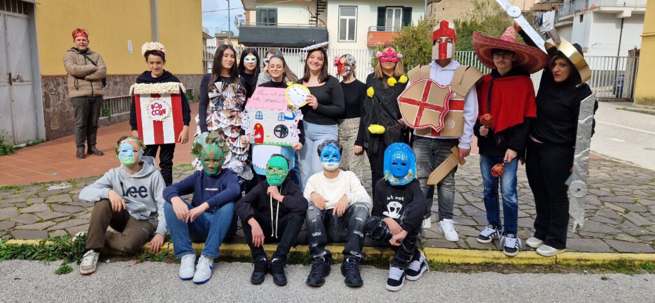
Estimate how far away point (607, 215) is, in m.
5.684
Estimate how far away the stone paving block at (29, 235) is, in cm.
463.3
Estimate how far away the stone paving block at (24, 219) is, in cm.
508.6
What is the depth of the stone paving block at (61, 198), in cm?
585.5
